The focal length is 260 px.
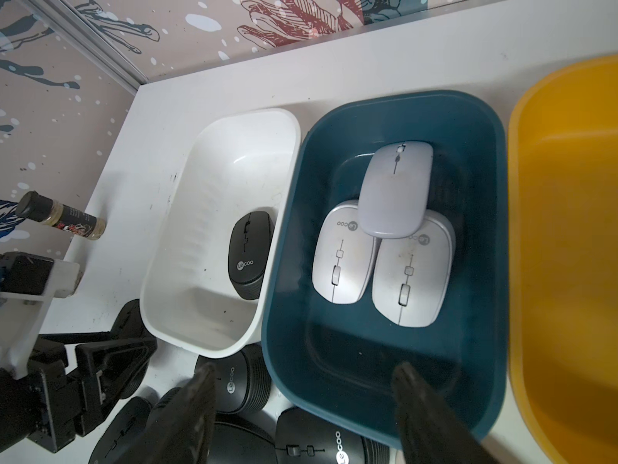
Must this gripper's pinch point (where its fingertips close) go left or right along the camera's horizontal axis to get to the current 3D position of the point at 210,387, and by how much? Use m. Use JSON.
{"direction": "left", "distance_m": 0.033}

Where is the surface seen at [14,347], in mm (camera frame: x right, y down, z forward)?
(-237, 86, 206)

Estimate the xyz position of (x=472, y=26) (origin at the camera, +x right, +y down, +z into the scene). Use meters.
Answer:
(0.188, -0.221, 0.298)

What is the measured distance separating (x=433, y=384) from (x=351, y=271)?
0.105 m

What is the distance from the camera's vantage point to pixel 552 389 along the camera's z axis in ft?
0.606

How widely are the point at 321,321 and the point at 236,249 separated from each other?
121mm

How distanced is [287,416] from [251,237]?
0.167 m

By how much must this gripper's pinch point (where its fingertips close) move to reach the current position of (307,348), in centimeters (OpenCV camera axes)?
(-0.1, 5.5, 15.4)

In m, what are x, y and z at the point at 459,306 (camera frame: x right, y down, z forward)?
(0.125, 0.057, 0.217)

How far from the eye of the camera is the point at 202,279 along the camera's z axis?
338mm

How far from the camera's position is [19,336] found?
0.209 meters

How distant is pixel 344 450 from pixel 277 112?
0.298 meters

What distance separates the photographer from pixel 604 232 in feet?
0.653

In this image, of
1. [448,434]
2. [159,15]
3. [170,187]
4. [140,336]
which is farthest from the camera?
[159,15]

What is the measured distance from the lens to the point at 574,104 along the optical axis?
20.0 centimetres

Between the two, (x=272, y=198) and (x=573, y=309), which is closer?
(x=573, y=309)

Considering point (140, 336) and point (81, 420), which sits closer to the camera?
point (81, 420)

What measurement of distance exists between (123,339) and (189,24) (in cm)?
50.1

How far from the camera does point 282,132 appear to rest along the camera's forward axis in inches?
12.30

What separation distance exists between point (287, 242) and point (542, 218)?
21.4cm

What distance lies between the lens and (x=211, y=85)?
1.550 ft

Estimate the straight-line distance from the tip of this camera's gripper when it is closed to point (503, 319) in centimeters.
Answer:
13.1

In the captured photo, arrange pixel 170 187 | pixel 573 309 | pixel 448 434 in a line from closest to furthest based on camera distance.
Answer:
pixel 448 434, pixel 573 309, pixel 170 187

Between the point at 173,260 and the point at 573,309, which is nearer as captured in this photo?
the point at 573,309

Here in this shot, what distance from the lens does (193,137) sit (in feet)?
1.463

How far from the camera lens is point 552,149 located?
22.6cm

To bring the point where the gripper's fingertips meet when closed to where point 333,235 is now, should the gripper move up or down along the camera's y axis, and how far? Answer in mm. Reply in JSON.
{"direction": "up", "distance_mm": 47}
